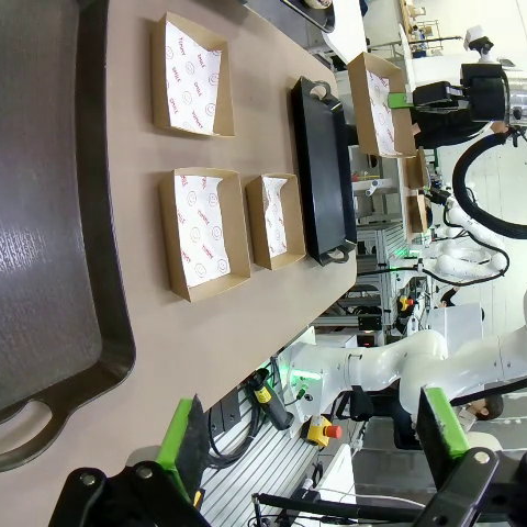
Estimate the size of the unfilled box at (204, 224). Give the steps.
Real size ≈ 15.4 cm
Endpoints: (197, 168), (213, 295)
Size in the image = √((213 - 197)² + (295 - 168)²) = 128 px
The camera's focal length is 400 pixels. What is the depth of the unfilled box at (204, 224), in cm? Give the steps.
Depth = focal length × real size / size in the image = 400 × 15.4 / 128 = 48.1 cm
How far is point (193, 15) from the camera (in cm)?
45.4
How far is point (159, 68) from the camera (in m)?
0.384
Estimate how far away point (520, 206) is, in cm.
436.0
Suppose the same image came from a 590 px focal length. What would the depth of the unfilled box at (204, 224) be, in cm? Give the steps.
Depth = focal length × real size / size in the image = 590 × 15.4 / 128 = 71.0 cm
